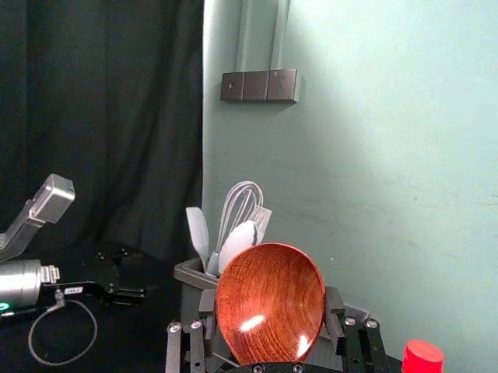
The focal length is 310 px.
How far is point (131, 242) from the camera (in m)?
0.980
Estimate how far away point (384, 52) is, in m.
0.764
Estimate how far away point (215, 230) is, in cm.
108.3
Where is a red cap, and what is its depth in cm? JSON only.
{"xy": [424, 357], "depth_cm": 25.8}
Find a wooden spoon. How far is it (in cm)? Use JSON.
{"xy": [270, 294], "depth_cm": 16.9}
